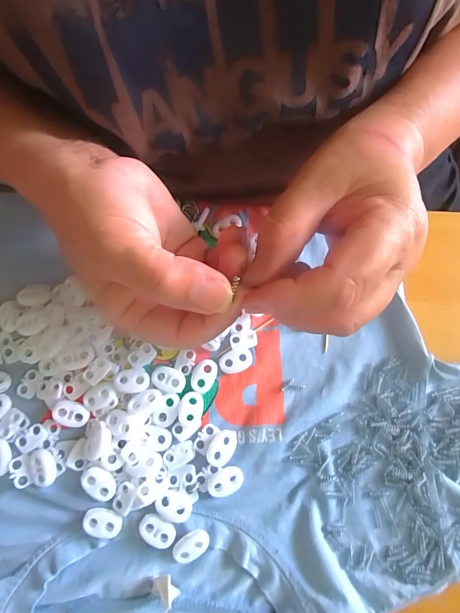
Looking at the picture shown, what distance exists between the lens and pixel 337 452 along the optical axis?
0.231 meters

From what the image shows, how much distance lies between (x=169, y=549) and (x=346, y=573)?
10.7cm

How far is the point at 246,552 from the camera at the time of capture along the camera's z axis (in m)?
0.216

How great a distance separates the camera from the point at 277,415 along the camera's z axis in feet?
0.775

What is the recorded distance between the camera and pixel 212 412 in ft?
0.784

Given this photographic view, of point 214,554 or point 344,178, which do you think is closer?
point 344,178

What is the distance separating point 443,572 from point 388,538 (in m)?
0.034

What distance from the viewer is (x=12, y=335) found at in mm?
251

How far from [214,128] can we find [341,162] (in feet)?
0.281

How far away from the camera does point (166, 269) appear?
0.149m

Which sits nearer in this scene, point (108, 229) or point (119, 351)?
point (108, 229)

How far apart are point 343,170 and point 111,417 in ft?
0.641

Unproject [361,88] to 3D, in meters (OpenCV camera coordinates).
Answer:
(0.073, -0.120, 0.195)

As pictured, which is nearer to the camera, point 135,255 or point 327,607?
point 135,255

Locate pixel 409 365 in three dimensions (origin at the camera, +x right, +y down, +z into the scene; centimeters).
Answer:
(12.2, 4.0, 24.1)

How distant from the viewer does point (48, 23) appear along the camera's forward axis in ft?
0.507

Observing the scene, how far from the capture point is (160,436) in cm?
23.3

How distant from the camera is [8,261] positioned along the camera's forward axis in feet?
0.862

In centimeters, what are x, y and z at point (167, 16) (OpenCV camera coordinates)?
(-2.8, -13.0, 16.1)

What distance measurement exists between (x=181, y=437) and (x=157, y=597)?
8.9 centimetres

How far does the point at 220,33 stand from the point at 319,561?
293 mm
